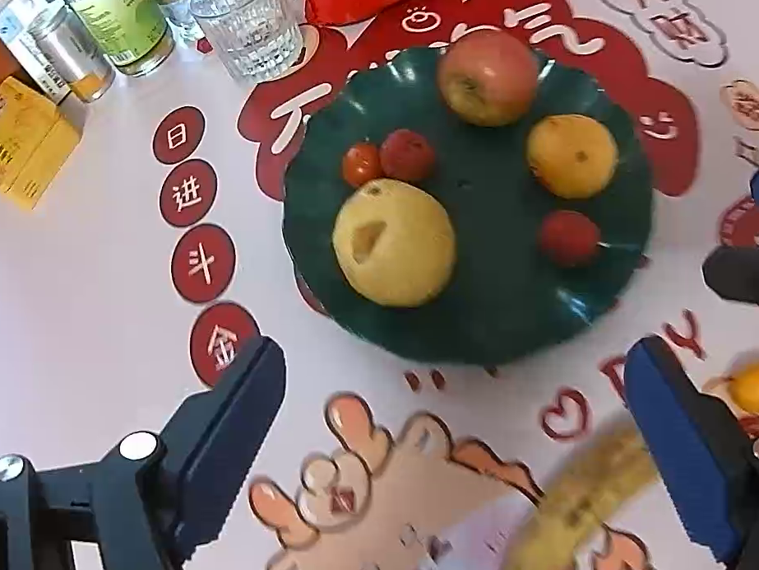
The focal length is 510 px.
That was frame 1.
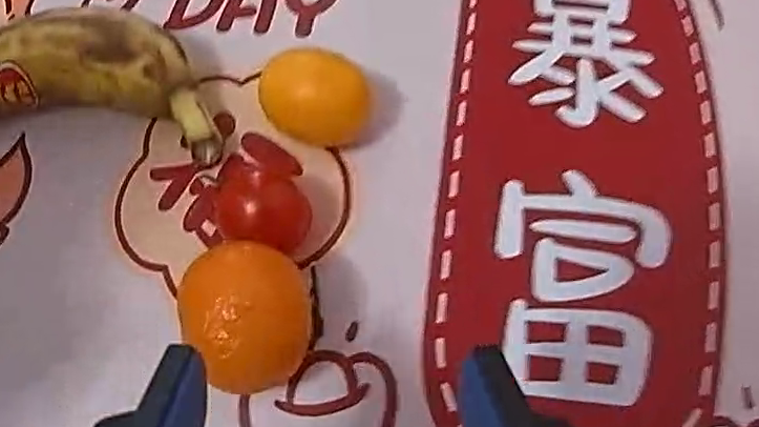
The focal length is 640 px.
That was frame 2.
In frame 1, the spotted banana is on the right.
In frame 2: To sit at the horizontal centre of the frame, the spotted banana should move right.
